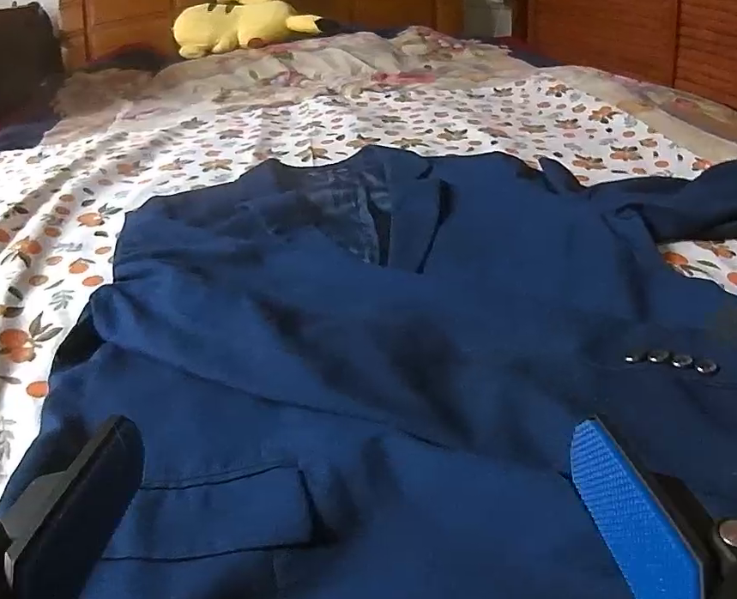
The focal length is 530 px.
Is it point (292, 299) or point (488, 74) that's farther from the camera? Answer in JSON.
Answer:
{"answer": "point (488, 74)"}
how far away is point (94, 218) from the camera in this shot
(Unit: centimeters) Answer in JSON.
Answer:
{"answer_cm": 54.5}
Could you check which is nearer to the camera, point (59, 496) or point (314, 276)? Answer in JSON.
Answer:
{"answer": "point (59, 496)"}
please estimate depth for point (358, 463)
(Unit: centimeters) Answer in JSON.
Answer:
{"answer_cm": 23.2}
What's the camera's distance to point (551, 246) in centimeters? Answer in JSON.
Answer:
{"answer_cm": 41.5}
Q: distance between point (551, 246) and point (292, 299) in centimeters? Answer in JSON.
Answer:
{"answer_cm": 21.2}
